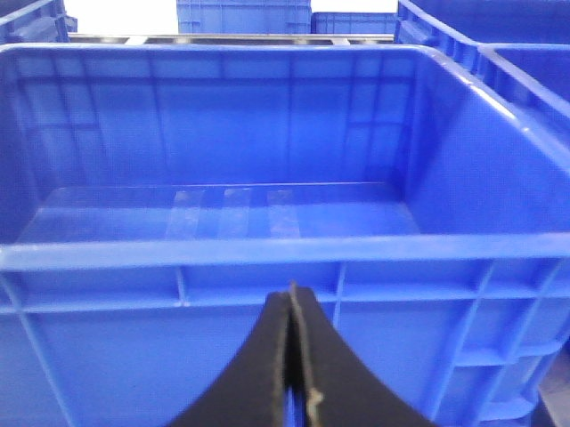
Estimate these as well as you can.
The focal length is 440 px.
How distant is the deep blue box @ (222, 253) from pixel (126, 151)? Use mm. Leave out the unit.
349
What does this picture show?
It shows an empty blue plastic bin seen close up, with more blue containers around it and a dark gripper at the bottom edge.
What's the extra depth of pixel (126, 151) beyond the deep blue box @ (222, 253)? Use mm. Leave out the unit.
307
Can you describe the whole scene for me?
A large open blue bin with ribbed outer walls fills most of the view, and there is nothing inside it. Other blue containers can be seen behind it and to its right. A dark, pointed gripper reaches in from the bottom of the picture.
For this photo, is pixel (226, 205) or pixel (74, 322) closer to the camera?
pixel (74, 322)
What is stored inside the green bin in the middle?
The bin in the middle is blue, not green, and it is empty.
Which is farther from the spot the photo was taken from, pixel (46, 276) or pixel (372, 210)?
pixel (372, 210)
